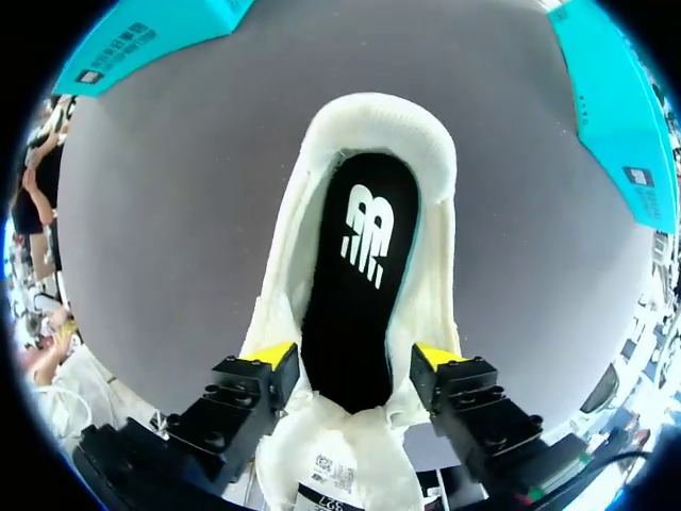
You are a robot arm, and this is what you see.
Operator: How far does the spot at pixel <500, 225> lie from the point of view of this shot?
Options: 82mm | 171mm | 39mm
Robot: 171mm
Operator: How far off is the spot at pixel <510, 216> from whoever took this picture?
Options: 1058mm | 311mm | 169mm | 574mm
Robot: 169mm
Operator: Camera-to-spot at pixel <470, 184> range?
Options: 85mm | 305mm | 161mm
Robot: 161mm
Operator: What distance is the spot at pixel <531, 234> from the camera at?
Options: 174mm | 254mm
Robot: 174mm
